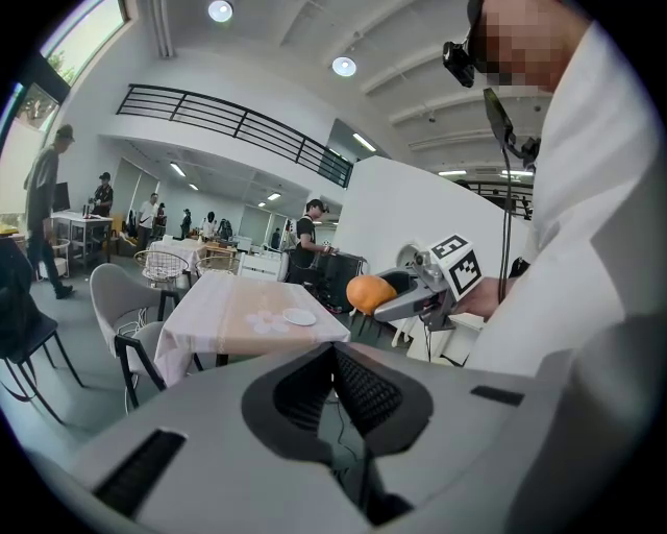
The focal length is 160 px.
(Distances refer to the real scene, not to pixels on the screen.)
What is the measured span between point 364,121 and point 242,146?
3.697 meters

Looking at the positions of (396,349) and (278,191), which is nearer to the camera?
(396,349)

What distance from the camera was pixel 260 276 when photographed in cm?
134.5

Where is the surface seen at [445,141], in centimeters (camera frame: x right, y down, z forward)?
(390.1, -433.0, 387.0)

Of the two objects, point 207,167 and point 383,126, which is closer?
point 207,167

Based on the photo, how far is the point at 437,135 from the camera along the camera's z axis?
13.063 feet

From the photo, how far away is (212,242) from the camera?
3.303 m

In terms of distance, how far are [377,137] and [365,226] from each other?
3529 mm

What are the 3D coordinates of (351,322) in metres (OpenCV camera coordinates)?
(0.309, 0.936, 2.484)

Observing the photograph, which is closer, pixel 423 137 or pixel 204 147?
pixel 204 147

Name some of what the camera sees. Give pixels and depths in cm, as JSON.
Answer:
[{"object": "plate", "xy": [299, 318], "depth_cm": 66.4}, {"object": "food", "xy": [367, 293], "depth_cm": 22.5}]

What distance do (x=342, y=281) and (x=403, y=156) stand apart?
5.707m

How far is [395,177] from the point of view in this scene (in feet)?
9.611

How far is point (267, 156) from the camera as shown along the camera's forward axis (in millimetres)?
2808

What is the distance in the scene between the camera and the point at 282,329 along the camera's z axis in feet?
1.827

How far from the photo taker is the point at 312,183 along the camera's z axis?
353.4cm

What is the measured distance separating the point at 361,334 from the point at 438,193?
2619mm

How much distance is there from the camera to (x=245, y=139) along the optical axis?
8.244 ft
